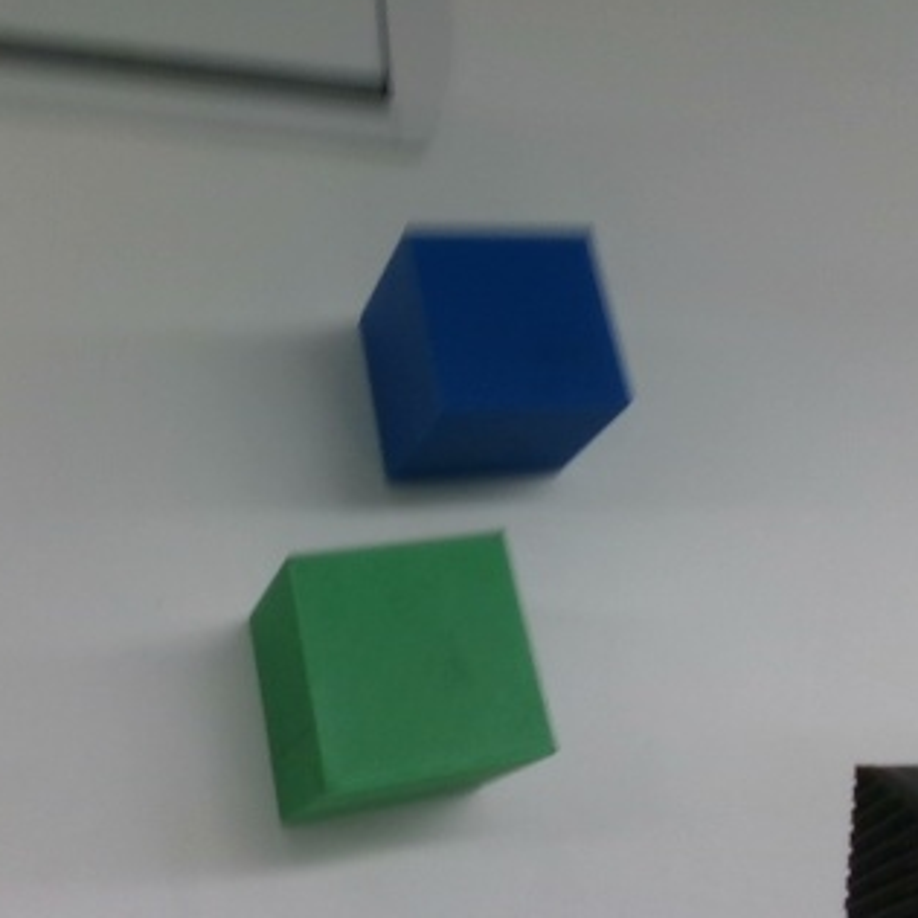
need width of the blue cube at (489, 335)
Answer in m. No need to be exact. 0.06 m
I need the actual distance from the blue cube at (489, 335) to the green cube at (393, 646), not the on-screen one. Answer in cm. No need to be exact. 7 cm
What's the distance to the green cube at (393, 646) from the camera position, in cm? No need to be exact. 27 cm
